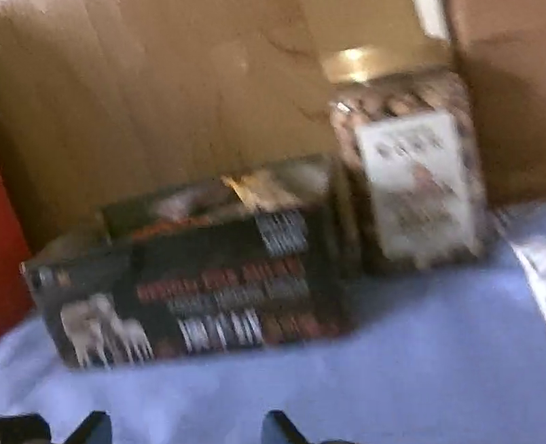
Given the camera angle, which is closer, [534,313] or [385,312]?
[534,313]

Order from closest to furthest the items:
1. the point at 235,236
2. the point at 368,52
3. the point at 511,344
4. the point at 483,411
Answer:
the point at 483,411 → the point at 511,344 → the point at 235,236 → the point at 368,52

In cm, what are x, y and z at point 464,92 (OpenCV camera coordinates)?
(12.6, -8.6, 30.7)

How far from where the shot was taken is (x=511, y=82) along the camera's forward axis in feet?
1.177

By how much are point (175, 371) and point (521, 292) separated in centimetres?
21.3

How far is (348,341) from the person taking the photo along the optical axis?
0.277 metres

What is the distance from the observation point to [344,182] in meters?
0.336

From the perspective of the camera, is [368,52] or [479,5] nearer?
[368,52]

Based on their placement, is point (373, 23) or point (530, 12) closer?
point (530, 12)

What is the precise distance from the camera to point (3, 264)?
44.2 centimetres

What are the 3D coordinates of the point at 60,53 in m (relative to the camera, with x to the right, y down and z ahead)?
(-0.191, -0.165, 0.429)

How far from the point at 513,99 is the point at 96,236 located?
35.5 centimetres

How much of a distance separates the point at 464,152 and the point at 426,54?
2.63 inches

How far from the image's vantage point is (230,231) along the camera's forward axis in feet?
0.885

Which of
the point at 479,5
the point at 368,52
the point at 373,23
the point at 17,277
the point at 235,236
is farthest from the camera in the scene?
the point at 17,277

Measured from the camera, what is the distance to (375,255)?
0.342m

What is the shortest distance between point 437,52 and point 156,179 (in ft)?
0.917

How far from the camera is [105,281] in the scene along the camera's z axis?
0.291 m

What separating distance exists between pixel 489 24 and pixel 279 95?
0.185 m

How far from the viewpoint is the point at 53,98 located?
17.65 inches

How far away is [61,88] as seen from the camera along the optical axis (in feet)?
1.454

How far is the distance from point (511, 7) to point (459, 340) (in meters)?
0.259

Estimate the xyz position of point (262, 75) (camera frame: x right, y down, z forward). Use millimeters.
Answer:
(-6, -123, 413)
